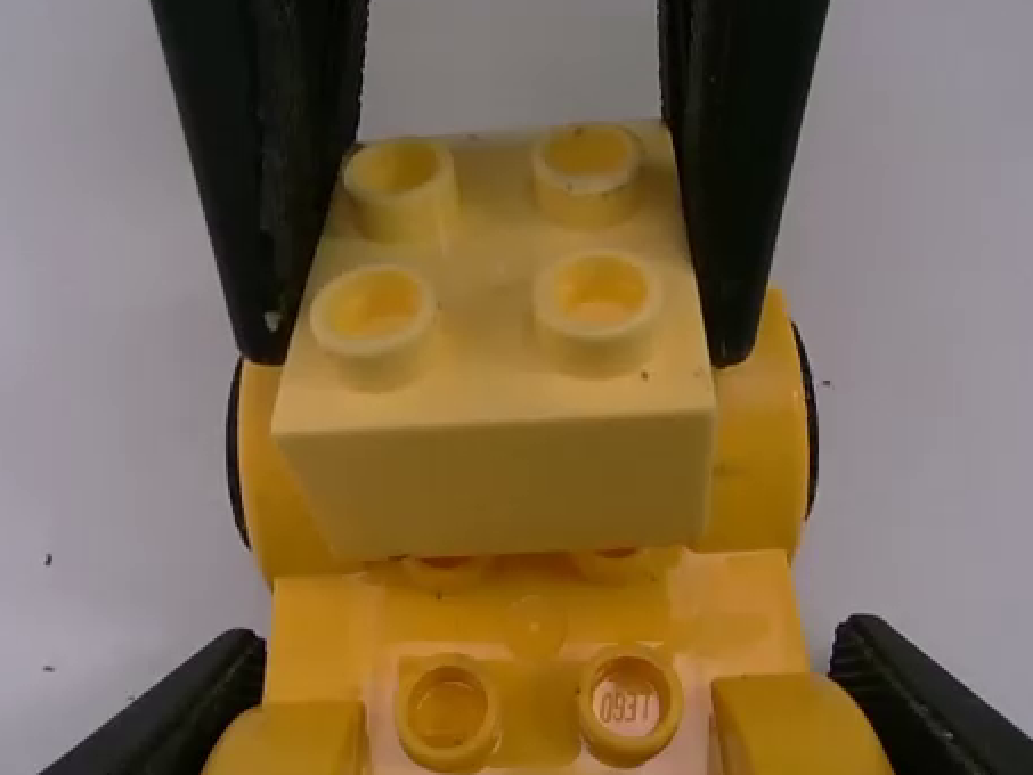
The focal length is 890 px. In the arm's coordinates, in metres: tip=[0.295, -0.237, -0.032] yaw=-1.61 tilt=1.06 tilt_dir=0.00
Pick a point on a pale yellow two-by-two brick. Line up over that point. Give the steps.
Pale yellow two-by-two brick: at (498, 477)
Where the gripper would land: (551, 675)
Offset right in the image ≈ -0.001 m
Offset up in the image ≈ 0.006 m
Image right, in the arm's axes = (cos(yaw), sin(yaw)) = (cos(-1.61), sin(-1.61)) = (-0.039, -0.999)
Image up, in the arm's axes = (-sin(yaw), cos(yaw)) = (0.999, -0.039)
Move = offset right × image right + offset up × image up = -0.001 × (-0.039, -0.999) + 0.006 × (0.999, -0.039) = (0.006, 0.001) m
Goal = tip + move = (0.295, -0.237) + (0.006, 0.001) = (0.301, -0.236) m
Length of the move = √(0.006² + 0.001²) = 0.006 m
Lined up before moving (within 0.02 m)? 0.006 < 0.02, so yes
